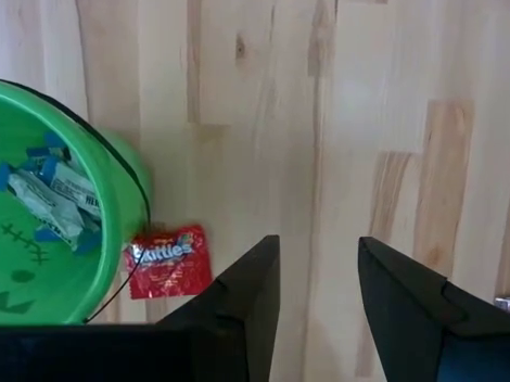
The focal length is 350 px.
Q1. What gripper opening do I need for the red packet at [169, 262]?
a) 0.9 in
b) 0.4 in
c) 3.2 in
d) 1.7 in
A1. c) 3.2 in

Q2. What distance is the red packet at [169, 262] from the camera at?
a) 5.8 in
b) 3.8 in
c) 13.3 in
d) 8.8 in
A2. c) 13.3 in

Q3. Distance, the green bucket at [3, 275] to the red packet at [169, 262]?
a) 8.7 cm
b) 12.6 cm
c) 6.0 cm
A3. b) 12.6 cm

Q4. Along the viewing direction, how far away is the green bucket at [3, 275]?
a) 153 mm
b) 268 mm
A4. b) 268 mm

